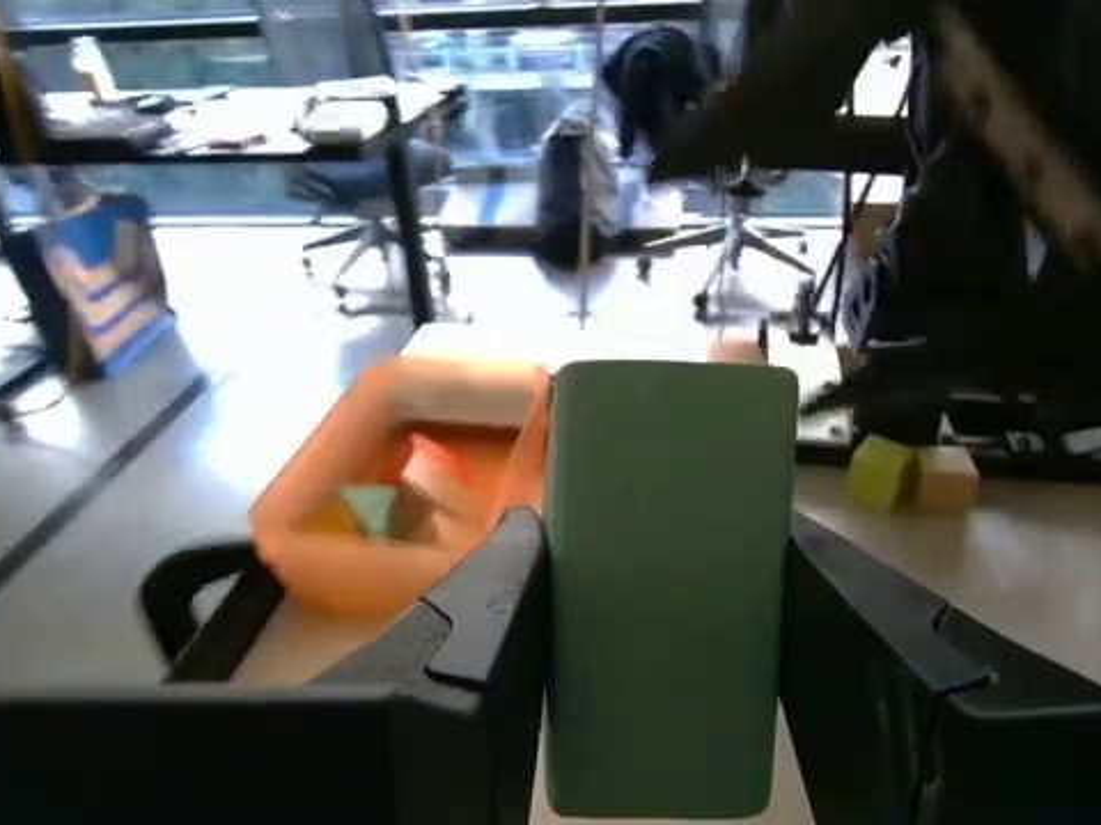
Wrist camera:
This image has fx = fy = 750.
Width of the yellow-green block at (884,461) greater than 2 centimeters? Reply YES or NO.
YES
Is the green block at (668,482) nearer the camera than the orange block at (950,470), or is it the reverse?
the green block
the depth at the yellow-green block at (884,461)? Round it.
45 centimeters
